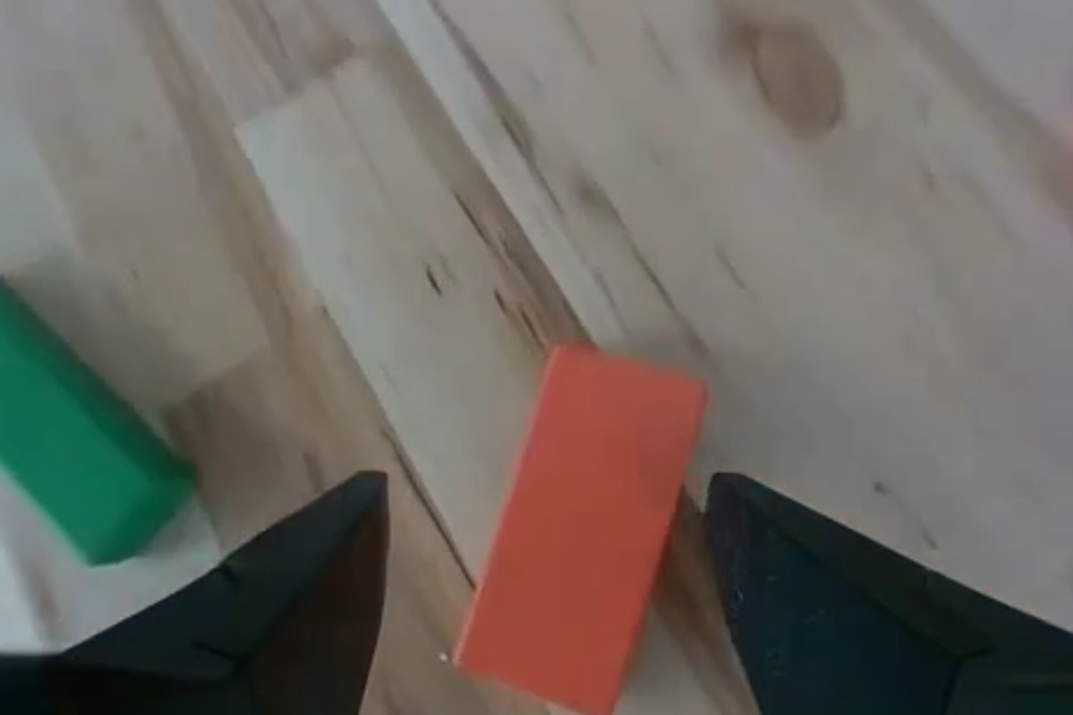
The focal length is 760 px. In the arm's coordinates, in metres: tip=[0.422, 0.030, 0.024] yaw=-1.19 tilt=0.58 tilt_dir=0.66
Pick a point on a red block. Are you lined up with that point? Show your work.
Red block: pixel (583, 529)
Going straight down, the gripper lands at: (575, 515)
Error right in the picture: about 0.001 m
Error up in the picture: about -0.003 m
Picture right, in the arm's axes = (cos(yaw), sin(yaw)) = (cos(-1.19), sin(-1.19)) = (0.372, -0.928)
Picture up, in the arm's axes = (-sin(yaw), cos(yaw)) = (0.928, 0.372)
Move = error right * picture right + error up * picture up = 0.001 * (0.372, -0.928) + (-0.003) * (0.928, 0.372) = (-0.002, -0.002) m
Target = tip + move = (0.422, 0.030) + (-0.002, -0.002) = (0.420, 0.028) m
Length of the move = sqrt((-0.002)^2 + (-0.002)^2) = 0.003 m
Lined up (within 0.02 m)? 0.003 < 0.02, so yes
